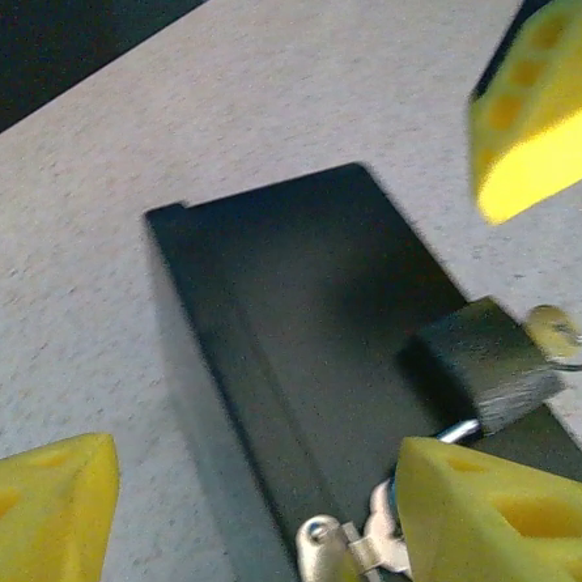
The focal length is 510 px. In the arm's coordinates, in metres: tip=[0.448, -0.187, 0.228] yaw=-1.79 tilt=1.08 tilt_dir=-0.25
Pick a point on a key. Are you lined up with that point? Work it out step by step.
Key: at (564, 338)
Where the gripper would land if it went straight down: (248, 504)
Gap right in the image ≈ 0.090 m
Gap up in the image ≈ 0.045 m
Image right, in the arm's axes = (cos(yaw), sin(yaw)) = (cos(-1.79), sin(-1.79)) = (-0.217, -0.976)
Image up, in the arm's axes = (-sin(yaw), cos(yaw)) = (0.976, -0.217)
Move = gap right × image right + gap up × image up = 0.090 × (-0.217, -0.976) + 0.045 × (0.976, -0.217) = (0.024, -0.098) m
Target = tip + move = (0.448, -0.187) + (0.024, -0.098) = (0.472, -0.285) m
Length of the move = √(0.024² + (-0.098)²) = 0.101 m
Lined up (within 0.02 m)? 0.101 ≥ 0.02, so no
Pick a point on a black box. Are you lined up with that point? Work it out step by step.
Black box: at (287, 302)
Where the gripper would land if it went straight down: (248, 504)
Gap right in the image ≈ 0.011 m
Gap up in the image ≈ 0.056 m
Image right, in the arm's axes = (cos(yaw), sin(yaw)) = (cos(-1.79), sin(-1.79)) = (-0.217, -0.976)
Image up, in the arm's axes = (-sin(yaw), cos(yaw)) = (0.976, -0.217)
Move = gap right × image right + gap up × image up = 0.011 × (-0.217, -0.976) + 0.056 × (0.976, -0.217) = (0.052, -0.023) m
Target = tip + move = (0.448, -0.187) + (0.052, -0.023) = (0.500, -0.210) m
Length of the move = √(0.052² + (-0.023)²) = 0.057 m
Lined up (within 0.02 m)? 0.057 ≥ 0.02, so no
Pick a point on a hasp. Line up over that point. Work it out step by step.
Hasp: at (332, 547)
Where the gripper would land if it went straight down: (248, 504)
Gap right in the image ≈ 0.020 m
Gap up in the image ≈ -0.010 m
Image right, in the arm's axes = (cos(yaw), sin(yaw)) = (cos(-1.79), sin(-1.79)) = (-0.217, -0.976)
Image up, in the arm's axes = (-sin(yaw), cos(yaw)) = (0.976, -0.217)
Move = gap right × image right + gap up × image up = 0.020 × (-0.217, -0.976) + (-0.010) × (0.976, -0.217) = (-0.014, -0.017) m
Target = tip + move = (0.448, -0.187) + (-0.014, -0.017) = (0.434, -0.204) m
Length of the move = √((-0.014)² + (-0.017)²) = 0.022 m
Lined up before moving (within 0.02 m)? 0.022 ≥ 0.02, so no
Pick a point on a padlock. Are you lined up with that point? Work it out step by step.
Padlock: at (483, 356)
Where the gripper would land if it went straight down: (248, 504)
Gap right in the image ≈ 0.061 m
Gap up in the image ≈ 0.034 m
Image right, in the arm's axes = (cos(yaw), sin(yaw)) = (cos(-1.79), sin(-1.79)) = (-0.217, -0.976)
Image up, in the arm's axes = (-sin(yaw), cos(yaw)) = (0.976, -0.217)
Move = gap right × image right + gap up × image up = 0.061 × (-0.217, -0.976) + 0.034 × (0.976, -0.217) = (0.020, -0.067) m
Target = tip + move = (0.448, -0.187) + (0.020, -0.067) = (0.468, -0.254) m
Length of the move = √(0.020² + (-0.067)²) = 0.070 m
Lined up (within 0.02 m)? 0.070 ≥ 0.02, so no
